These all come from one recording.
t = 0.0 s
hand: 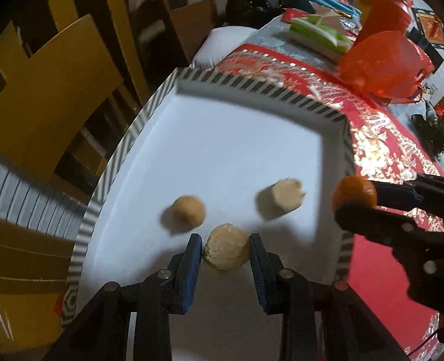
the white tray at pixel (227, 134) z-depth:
19.8cm.
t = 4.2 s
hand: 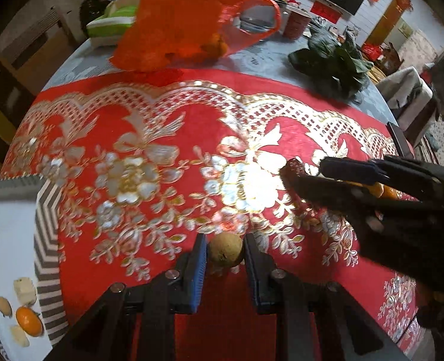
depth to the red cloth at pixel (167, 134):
17.4cm.
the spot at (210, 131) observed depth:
18.2cm.
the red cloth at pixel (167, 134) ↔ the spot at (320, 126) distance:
19.3cm.
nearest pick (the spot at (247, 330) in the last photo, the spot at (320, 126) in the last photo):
The spot at (247, 330) in the last photo.
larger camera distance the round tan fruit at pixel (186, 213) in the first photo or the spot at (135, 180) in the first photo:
The spot at (135, 180) in the first photo.
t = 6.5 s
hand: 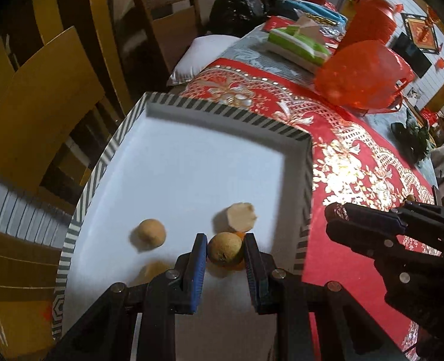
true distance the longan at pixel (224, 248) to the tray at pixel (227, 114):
16.7cm.
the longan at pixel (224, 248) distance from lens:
10.5cm.
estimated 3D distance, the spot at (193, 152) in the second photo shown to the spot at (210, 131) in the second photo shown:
3.0cm.
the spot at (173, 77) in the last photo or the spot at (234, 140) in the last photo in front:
The spot at (234, 140) in the last photo.
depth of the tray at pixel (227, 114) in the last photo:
21.8cm.
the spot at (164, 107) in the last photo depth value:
22.5cm.
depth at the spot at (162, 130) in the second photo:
17.5cm.
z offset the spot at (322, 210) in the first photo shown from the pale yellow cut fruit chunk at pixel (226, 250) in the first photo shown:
5.7cm.
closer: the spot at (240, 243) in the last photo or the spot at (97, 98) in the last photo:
The spot at (240, 243) in the last photo.
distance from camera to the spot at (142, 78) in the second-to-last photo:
20.2cm.
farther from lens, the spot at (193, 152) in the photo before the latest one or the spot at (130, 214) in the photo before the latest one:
The spot at (193, 152) in the photo before the latest one.
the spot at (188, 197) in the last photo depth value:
19.3cm.
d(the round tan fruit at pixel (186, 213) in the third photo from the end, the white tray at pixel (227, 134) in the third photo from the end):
10.2cm.
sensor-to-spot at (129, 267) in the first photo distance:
13.9cm.
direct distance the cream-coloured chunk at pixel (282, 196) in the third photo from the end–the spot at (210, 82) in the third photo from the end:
16.0cm.
